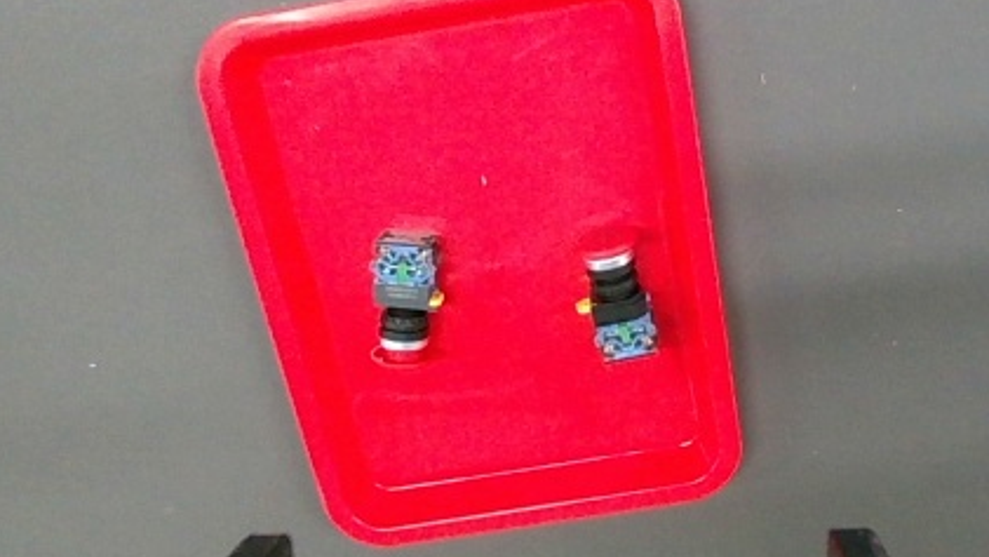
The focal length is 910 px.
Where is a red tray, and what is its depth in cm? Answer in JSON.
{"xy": [503, 113], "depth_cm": 52.9}
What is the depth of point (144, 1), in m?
0.508
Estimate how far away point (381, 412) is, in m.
0.585
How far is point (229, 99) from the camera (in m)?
0.503
